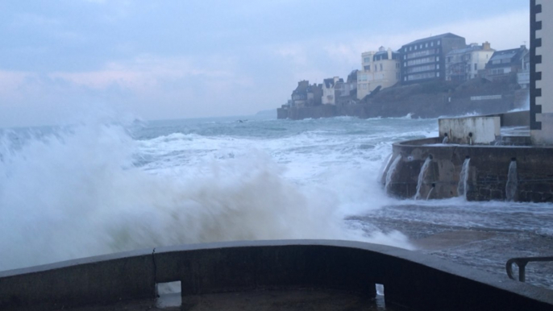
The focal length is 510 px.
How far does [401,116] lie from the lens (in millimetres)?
75812

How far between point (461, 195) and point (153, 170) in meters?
10.6

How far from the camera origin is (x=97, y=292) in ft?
12.5

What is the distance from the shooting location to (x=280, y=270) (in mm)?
4098

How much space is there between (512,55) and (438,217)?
68.7m

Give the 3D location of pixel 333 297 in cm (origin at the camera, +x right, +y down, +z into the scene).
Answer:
(43, 108, 390)

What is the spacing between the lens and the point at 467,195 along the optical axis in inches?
500

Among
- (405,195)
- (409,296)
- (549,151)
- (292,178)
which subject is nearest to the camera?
(409,296)

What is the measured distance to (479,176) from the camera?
12.7 meters

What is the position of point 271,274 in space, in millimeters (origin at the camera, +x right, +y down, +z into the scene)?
(-42, 949, 4102)

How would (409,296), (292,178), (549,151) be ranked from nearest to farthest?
(409,296) → (549,151) → (292,178)

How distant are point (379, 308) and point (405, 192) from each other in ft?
34.5

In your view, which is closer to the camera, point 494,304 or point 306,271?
point 494,304

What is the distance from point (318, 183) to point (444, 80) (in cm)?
6848

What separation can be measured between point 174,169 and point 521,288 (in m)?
15.3

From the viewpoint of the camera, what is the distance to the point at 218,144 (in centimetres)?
3094

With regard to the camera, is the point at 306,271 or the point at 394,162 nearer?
the point at 306,271

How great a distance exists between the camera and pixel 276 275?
410 centimetres

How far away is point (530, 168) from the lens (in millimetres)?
11930

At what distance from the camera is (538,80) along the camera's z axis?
1362 centimetres

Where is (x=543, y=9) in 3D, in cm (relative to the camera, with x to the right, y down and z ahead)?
(703, -385, 1352)

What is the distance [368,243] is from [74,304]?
7.44ft

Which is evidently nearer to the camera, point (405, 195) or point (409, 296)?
point (409, 296)
